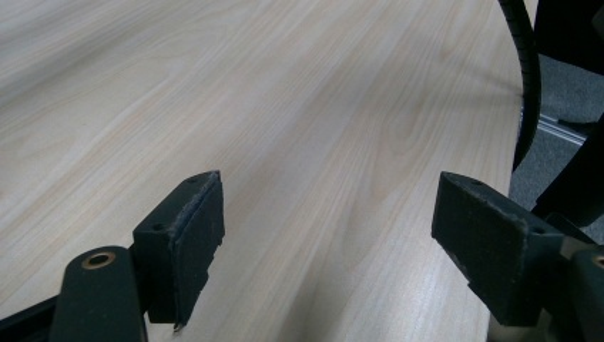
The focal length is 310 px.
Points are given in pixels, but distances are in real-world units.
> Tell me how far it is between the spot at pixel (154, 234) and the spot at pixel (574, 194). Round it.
17 inches.
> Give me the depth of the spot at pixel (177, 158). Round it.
7 inches.
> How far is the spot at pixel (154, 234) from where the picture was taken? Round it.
3 inches.
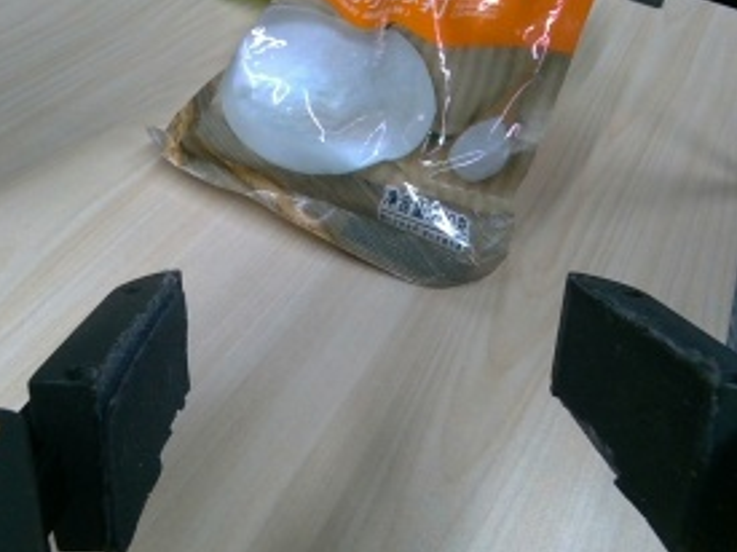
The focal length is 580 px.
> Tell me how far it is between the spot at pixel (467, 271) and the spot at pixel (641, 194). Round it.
4 inches.
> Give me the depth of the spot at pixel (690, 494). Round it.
3 inches.
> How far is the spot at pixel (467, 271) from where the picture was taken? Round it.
8 inches.
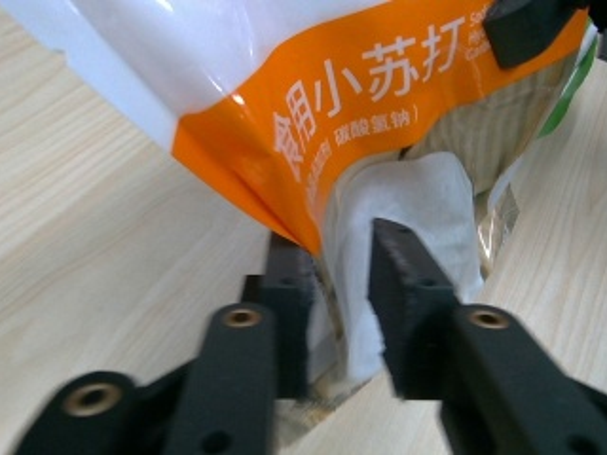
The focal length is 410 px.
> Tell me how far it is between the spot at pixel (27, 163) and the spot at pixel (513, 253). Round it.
10 inches.
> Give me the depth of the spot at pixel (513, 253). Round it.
8 inches.
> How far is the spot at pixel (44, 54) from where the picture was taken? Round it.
10 inches.
